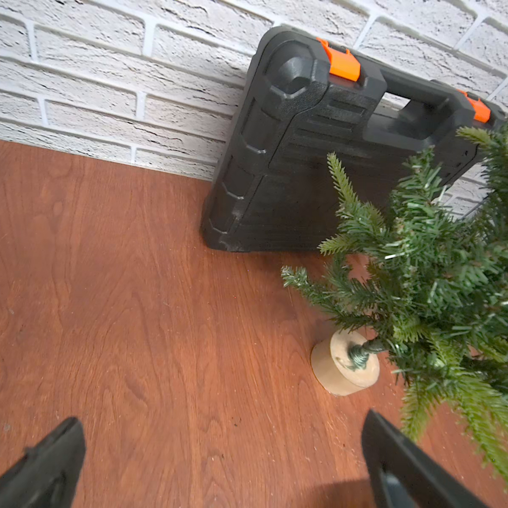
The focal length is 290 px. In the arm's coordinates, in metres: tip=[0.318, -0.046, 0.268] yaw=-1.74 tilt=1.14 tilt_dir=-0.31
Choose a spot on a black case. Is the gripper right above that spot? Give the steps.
Black case: pixel (308, 113)
Where the gripper would land: (150, 471)
Offset right in the image ≈ 0.089 m
Offset up in the image ≈ 0.264 m
Image right, in the arm's axes = (cos(yaw), sin(yaw)) = (cos(-1.74), sin(-1.74)) = (-0.168, -0.986)
Image up, in the arm's axes = (-sin(yaw), cos(yaw)) = (0.986, -0.168)
Move = offset right × image right + offset up × image up = 0.089 × (-0.168, -0.986) + 0.264 × (0.986, -0.168) = (0.245, -0.132) m
New position = tip + move = (0.318, -0.046) + (0.245, -0.132) = (0.563, -0.178) m
Length of the move = √(0.245² + (-0.132)²) = 0.278 m
Lined up (within 0.02 m)? 0.278 ≥ 0.02, so no
